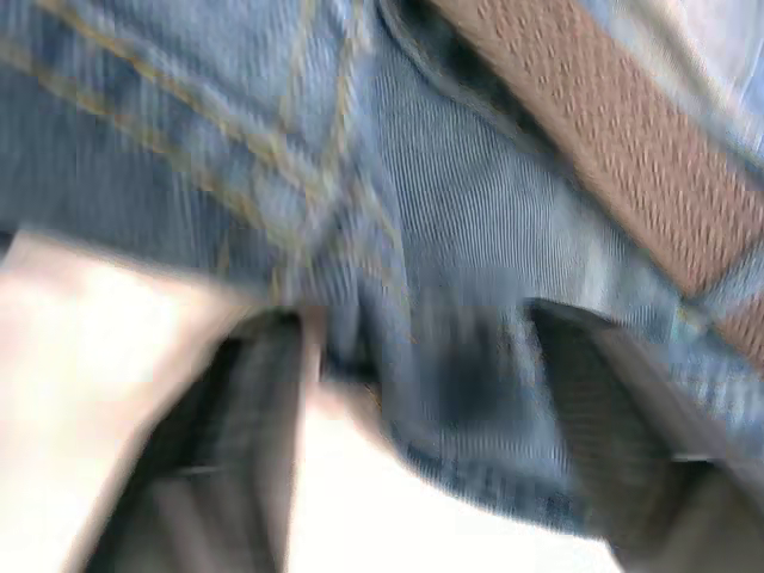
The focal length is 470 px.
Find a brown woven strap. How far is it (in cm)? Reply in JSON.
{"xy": [653, 170], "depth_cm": 12.6}
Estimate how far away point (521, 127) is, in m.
0.118
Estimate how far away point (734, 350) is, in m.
0.136
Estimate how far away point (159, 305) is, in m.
0.085
